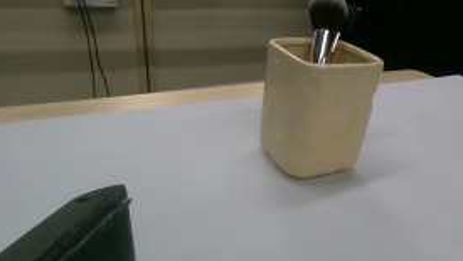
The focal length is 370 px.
(1) With pixel x increasing to the right, is the image centre's x minus the cream square cup's x-coordinate negative or positive?
Solution: negative
(2) If this photo were rotated 360 degrees, which side would the cream square cup be on, left or right?
Solution: right
